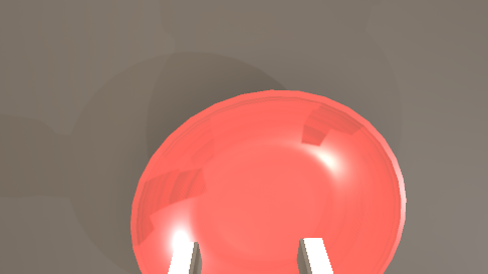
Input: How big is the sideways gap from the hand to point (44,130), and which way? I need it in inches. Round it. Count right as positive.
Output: -5
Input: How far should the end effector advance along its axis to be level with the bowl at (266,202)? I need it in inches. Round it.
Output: 2
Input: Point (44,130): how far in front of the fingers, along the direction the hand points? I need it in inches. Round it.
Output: 2
